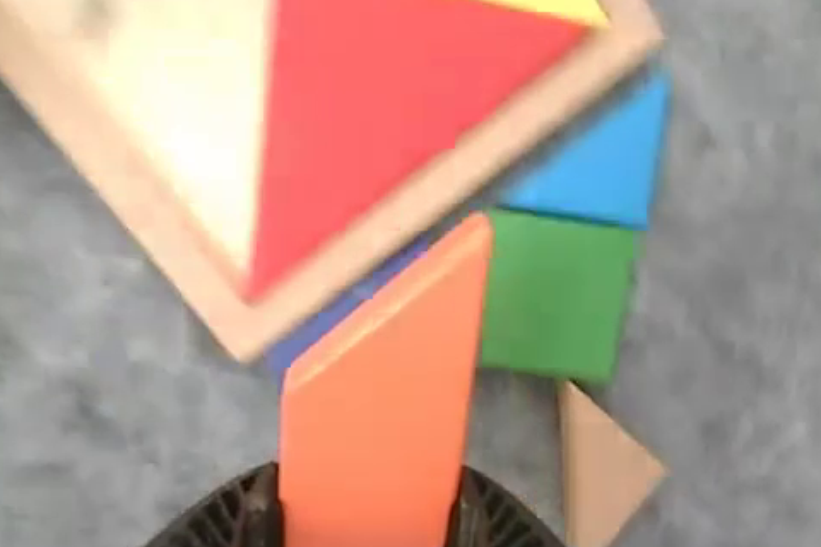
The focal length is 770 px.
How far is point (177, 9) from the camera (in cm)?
16.8
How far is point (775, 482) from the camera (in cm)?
20.5
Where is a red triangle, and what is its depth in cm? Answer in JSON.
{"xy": [385, 69], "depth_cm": 17.4}
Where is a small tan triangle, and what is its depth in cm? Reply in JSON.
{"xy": [609, 474], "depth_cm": 18.8}
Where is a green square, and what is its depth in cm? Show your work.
Location: (561, 272)
Opposite edges: (542, 375), (564, 221)
Span in the image = sqrt((564 - 542)**2 + (375 - 221)**2) = 156 px
Physical span ~ 3.6 cm
Distance = focal length * physical span / span in the image = 770 * 3.6 / 156 = 17.8 cm
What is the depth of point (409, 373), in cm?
11.6
